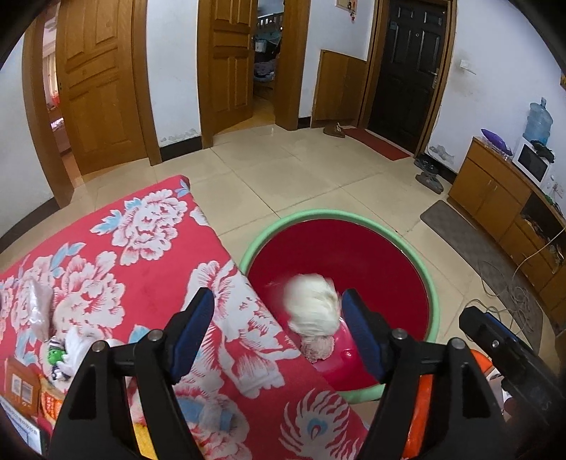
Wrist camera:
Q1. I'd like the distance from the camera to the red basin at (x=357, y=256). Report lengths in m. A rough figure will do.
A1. 0.33 m

